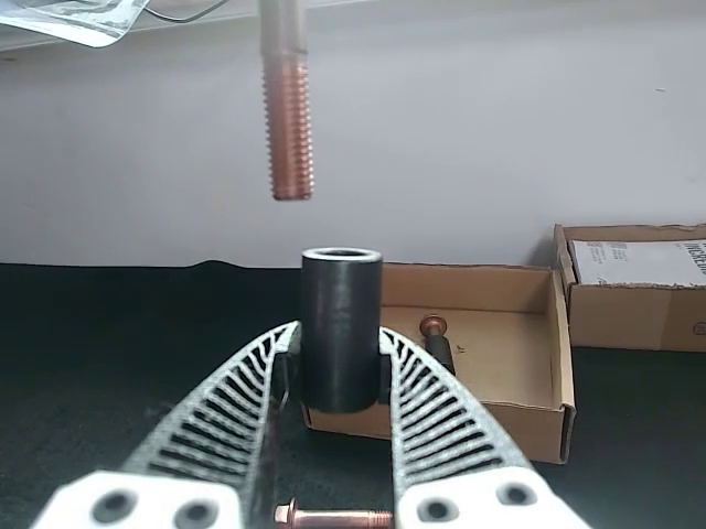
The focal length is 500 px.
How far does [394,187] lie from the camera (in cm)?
48.1

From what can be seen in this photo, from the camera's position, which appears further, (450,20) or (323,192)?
(323,192)

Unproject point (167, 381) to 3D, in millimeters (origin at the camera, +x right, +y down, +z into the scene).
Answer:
(-148, 100, 407)

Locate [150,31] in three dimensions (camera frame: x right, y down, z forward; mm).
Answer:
(-186, -212, 471)

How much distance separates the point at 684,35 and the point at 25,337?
25.21 inches

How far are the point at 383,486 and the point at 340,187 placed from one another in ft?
0.96

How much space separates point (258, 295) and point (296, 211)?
0.10 meters

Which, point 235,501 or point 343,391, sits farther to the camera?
point 343,391

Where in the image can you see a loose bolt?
(332,516)

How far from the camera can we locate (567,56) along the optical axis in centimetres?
39.4

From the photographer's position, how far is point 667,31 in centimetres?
36.7

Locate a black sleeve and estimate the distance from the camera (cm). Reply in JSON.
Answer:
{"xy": [340, 299], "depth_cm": 11.4}

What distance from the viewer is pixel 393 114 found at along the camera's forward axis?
0.45 meters

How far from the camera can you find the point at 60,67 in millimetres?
519

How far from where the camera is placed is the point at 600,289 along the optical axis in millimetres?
349

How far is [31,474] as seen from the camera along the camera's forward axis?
1.097 ft

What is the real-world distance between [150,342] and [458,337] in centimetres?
28.0

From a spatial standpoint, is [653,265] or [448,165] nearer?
[653,265]

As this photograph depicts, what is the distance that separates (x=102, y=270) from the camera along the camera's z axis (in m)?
0.66
